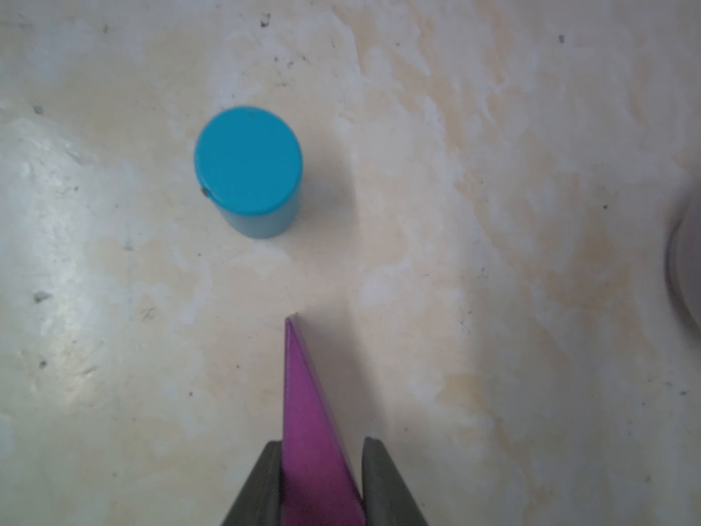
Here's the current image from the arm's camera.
- how far away is the point at (167, 367) from the camera in this shot
(in cm) Roughly is fine.
- Roughly 10 cm
- Along the viewing direction, how far away is the point at (186, 97)? (in cm) Roughly is fine.
- Roughly 11 cm
- Please determine how far apart the point at (186, 97) and the point at (5, 463) are. (in cm) Roughly is fine.
- Roughly 13 cm
- If you stretched a string from the point at (426, 354) straight to the point at (65, 453), how long would it be? (in cm) Roughly is fine.
- Roughly 13 cm
- camera to the point at (402, 348) distance pls
(in cm) Roughly is fine.
- Roughly 12 cm
- Q: distance between the point at (440, 357) and the point at (167, 367)? (in cm) Roughly is fine.
- Roughly 11 cm
- What is the depth value of the point at (426, 354)? (in cm) Roughly is fine.
- Roughly 12 cm
